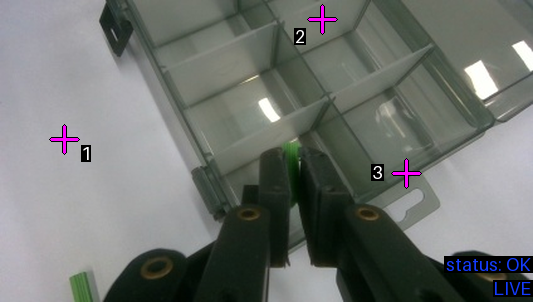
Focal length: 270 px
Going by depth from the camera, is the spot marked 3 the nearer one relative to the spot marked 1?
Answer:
yes
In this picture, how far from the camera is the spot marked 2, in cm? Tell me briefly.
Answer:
Close to 15.5 centimeters.
